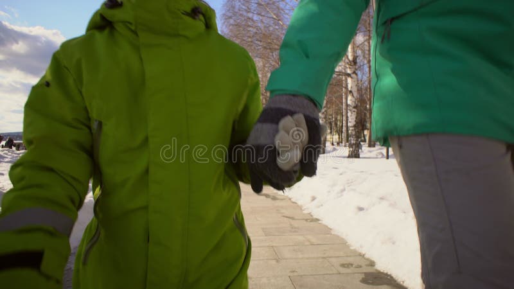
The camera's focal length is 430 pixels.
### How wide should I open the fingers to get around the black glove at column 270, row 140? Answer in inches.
around 4.4 in

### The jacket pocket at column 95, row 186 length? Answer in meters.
around 0.261 m

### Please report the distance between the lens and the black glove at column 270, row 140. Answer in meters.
around 0.656 m

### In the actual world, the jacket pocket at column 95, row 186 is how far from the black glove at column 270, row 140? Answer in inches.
around 14.8 in

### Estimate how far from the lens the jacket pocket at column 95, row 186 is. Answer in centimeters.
around 82.5 cm

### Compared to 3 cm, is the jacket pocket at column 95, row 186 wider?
no

